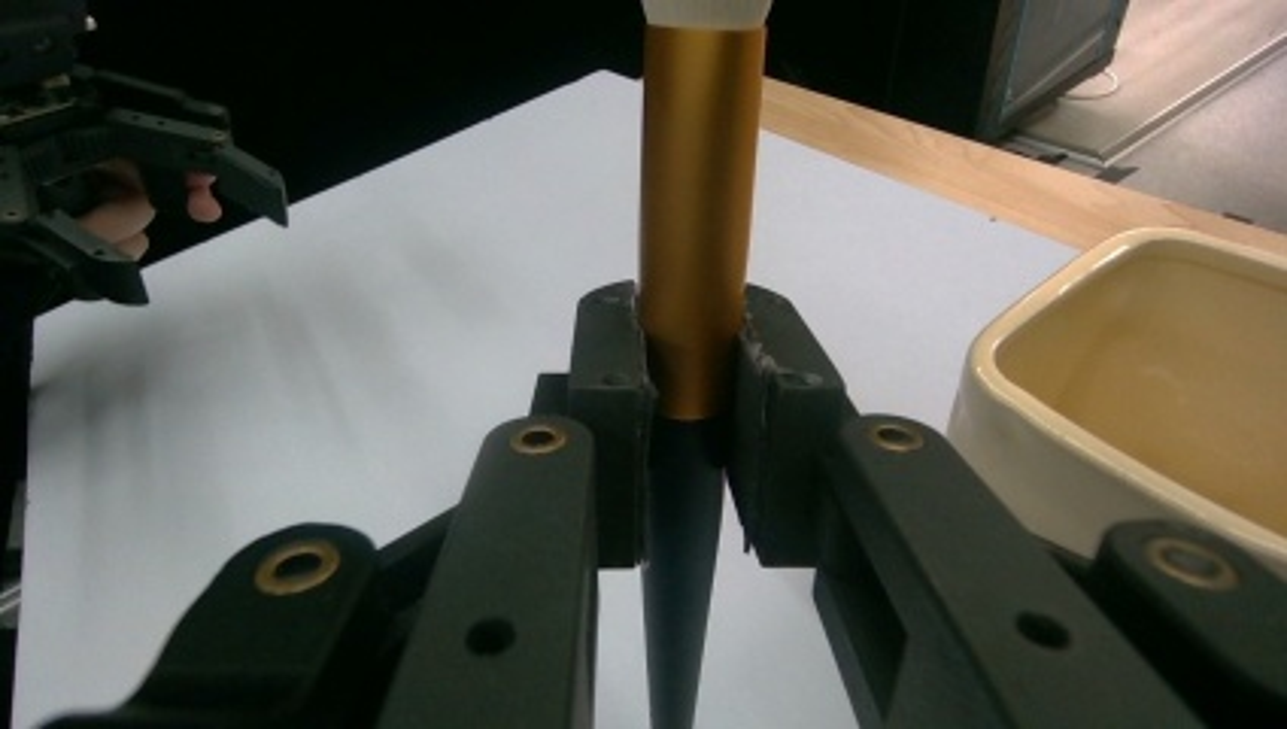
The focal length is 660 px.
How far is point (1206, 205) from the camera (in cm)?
136.7
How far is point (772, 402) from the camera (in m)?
0.080
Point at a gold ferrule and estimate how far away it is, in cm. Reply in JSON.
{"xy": [702, 65], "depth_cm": 8.0}
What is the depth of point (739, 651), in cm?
22.1
